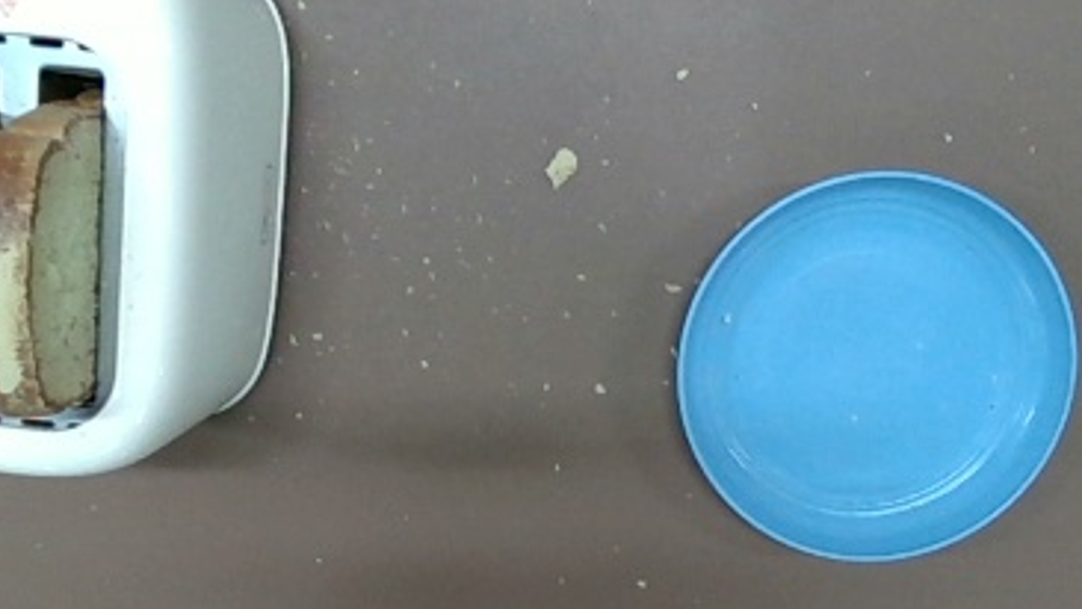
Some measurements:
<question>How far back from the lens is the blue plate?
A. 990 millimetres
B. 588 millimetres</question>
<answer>B. 588 millimetres</answer>
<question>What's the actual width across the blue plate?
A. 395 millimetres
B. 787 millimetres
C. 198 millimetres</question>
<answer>C. 198 millimetres</answer>
